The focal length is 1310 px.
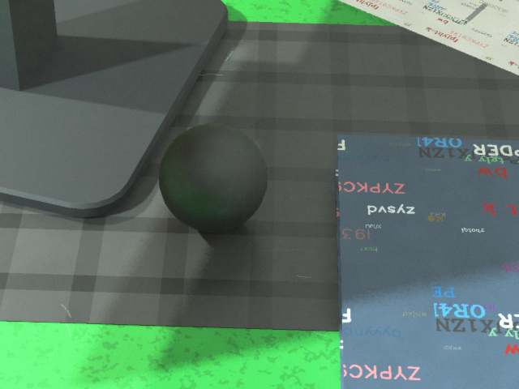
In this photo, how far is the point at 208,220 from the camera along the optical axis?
2.175 feet

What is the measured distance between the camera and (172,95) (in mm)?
764

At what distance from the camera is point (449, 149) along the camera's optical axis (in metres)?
0.717

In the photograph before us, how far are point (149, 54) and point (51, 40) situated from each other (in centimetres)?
6.0

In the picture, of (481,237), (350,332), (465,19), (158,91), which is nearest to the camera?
(350,332)

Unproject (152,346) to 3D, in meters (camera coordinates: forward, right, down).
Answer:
(0.632, -0.052, 0.073)

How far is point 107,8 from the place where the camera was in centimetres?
83.0

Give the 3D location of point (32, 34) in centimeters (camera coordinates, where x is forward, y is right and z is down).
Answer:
(76.4, -13.2, -9.4)

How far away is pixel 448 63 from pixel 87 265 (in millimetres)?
275

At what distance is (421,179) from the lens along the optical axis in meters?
0.697

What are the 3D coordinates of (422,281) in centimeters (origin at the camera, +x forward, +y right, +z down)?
(64.0, 8.0, 4.3)

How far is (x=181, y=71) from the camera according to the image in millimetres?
781

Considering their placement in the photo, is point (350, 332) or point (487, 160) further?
point (487, 160)

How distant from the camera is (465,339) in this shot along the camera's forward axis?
612 millimetres

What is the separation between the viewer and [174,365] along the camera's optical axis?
623 mm

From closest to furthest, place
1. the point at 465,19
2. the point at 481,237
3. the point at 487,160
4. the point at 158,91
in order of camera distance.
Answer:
1. the point at 481,237
2. the point at 487,160
3. the point at 158,91
4. the point at 465,19

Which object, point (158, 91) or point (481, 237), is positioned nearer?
point (481, 237)

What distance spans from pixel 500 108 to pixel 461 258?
15.6 centimetres

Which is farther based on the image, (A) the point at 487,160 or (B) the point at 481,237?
(A) the point at 487,160

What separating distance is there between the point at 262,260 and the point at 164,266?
5.1 centimetres

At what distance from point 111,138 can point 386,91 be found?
17.1 centimetres

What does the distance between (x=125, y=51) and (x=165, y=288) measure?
19.4 centimetres

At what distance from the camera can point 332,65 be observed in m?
0.807
